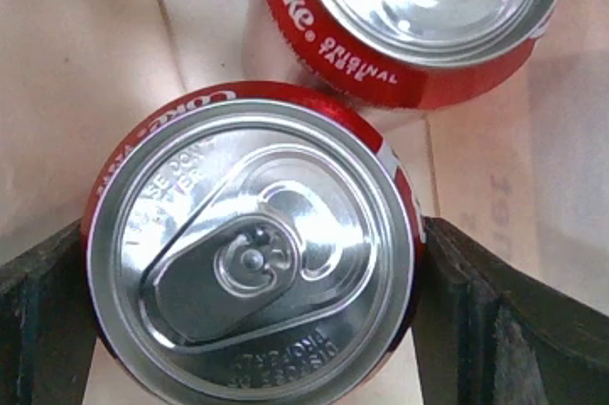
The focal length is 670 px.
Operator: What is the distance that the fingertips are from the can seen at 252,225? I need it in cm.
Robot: 4
